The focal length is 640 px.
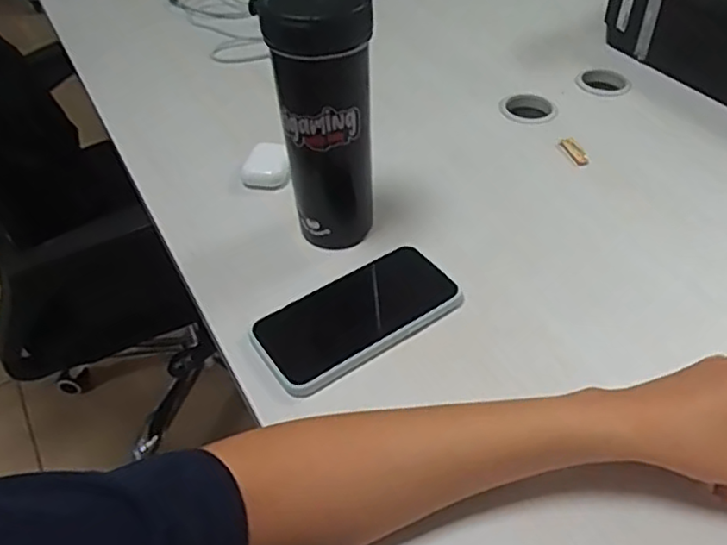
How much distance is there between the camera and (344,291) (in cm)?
60.6

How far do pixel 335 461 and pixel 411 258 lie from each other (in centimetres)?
27.2

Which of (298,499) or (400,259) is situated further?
(400,259)

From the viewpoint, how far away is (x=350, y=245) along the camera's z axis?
1.931ft

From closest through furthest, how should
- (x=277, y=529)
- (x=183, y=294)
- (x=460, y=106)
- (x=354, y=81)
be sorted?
(x=277, y=529), (x=354, y=81), (x=460, y=106), (x=183, y=294)

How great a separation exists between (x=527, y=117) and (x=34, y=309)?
2.081 feet

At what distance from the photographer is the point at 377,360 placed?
1.631ft

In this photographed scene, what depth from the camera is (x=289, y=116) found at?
0.497 metres

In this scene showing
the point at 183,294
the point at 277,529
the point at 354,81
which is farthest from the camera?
the point at 183,294

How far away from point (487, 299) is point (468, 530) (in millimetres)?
201

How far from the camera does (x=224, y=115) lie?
93.2 centimetres

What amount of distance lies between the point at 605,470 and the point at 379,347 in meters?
0.182

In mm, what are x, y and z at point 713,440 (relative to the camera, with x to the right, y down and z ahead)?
(205, 98, 366)

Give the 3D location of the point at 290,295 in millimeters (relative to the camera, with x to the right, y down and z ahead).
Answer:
(-59, 18, 534)

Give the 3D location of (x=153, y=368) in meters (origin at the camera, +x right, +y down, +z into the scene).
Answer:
(-0.434, 0.197, 1.399)

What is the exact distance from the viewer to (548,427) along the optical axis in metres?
0.377

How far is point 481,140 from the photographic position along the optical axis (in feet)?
2.279

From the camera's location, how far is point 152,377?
1402 millimetres

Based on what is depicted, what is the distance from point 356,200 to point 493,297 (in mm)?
147

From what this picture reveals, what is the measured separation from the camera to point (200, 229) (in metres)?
0.674

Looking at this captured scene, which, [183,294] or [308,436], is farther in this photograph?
[183,294]

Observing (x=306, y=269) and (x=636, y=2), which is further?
(x=636, y=2)

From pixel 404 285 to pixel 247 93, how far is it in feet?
1.377
